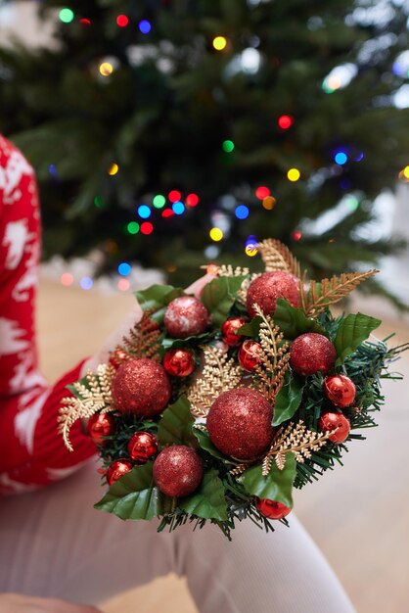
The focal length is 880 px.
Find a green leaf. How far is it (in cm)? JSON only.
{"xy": [135, 495], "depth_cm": 70.1}
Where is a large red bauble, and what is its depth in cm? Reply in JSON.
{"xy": [241, 423], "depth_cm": 67.5}
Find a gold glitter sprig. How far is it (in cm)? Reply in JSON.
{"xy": [270, 358], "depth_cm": 73.0}
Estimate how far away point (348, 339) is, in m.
0.707
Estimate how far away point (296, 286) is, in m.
0.758
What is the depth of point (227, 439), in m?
0.679
